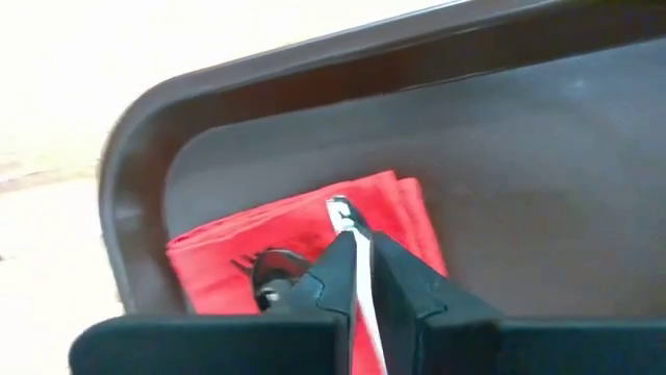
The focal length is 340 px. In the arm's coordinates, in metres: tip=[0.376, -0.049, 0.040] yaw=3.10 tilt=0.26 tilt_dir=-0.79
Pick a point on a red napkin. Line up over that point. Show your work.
Red napkin: at (287, 224)
Going straight down, the gripper lands at: (366, 249)
Gap right in the picture ≈ -0.035 m
Gap up in the picture ≈ 0.001 m
Picture right, in the arm's axes = (cos(yaw), sin(yaw)) = (cos(3.10), sin(3.10)) = (-0.999, 0.042)
Picture up, in the arm's axes = (-sin(yaw), cos(yaw)) = (-0.042, -0.999)
Move = gap right × picture right + gap up × picture up = -0.035 × (-0.999, 0.042) + 0.001 × (-0.042, -0.999) = (0.035, -0.002) m
New position = tip + move = (0.376, -0.049) + (0.035, -0.002) = (0.411, -0.051) m
Distance to move = √(0.035² + (-0.002)²) = 0.035 m
Already lined up (within 0.02 m)? 0.035 ≥ 0.02, so no
